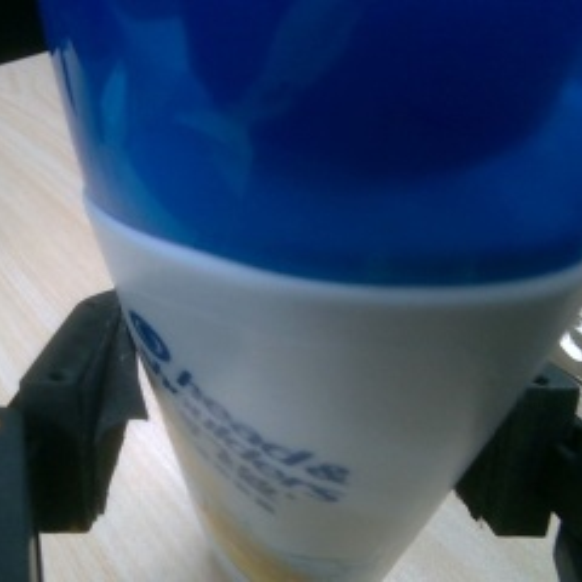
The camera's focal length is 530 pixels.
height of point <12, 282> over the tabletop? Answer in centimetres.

0.0

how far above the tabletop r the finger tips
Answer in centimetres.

9.0

